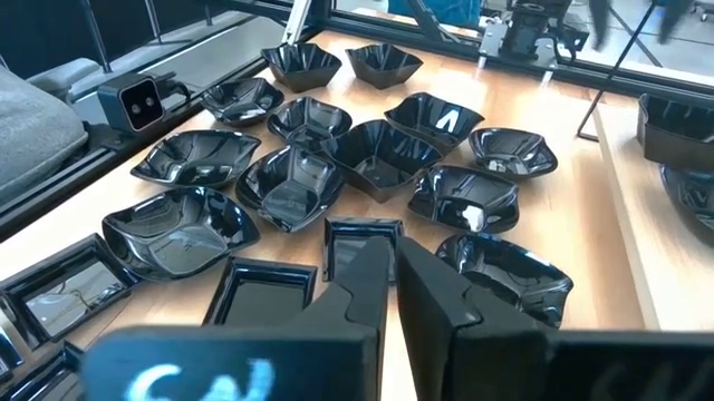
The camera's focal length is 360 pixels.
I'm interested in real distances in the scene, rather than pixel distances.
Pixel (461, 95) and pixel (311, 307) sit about 51 centimetres from each other.
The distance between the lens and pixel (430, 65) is 59 centimetres.
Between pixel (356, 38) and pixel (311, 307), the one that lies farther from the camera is pixel (356, 38).
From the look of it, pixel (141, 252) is 25 centimetres from the camera.
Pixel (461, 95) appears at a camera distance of 51 centimetres.
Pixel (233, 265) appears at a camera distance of 25 centimetres.
